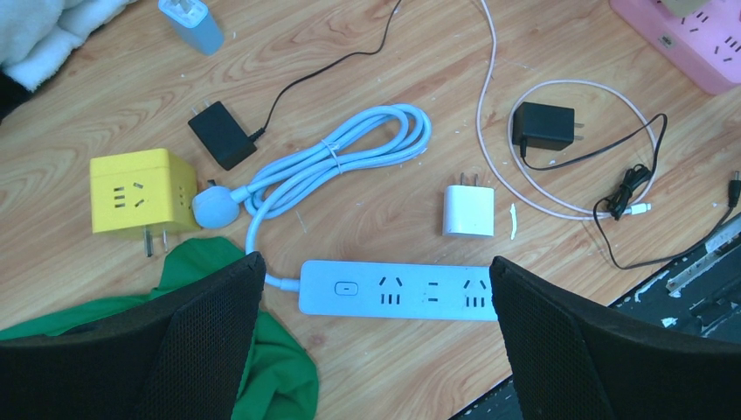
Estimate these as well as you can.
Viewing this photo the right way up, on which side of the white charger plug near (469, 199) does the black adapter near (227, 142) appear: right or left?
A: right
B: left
B: left
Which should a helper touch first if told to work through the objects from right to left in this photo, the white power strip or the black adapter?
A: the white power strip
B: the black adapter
A: the white power strip
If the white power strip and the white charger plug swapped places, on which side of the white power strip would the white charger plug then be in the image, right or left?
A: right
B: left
B: left
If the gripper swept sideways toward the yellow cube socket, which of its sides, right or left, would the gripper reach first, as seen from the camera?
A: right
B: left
A: right
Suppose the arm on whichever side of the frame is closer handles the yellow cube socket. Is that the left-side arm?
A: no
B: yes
B: yes
